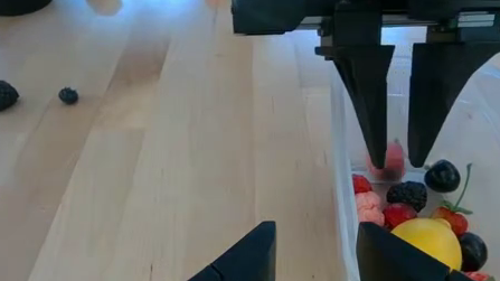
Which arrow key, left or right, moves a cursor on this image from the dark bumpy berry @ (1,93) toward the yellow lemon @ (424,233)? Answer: Right
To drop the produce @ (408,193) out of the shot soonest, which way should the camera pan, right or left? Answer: Left
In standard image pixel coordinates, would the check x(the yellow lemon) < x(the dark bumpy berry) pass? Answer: No
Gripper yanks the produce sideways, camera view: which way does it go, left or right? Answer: Left
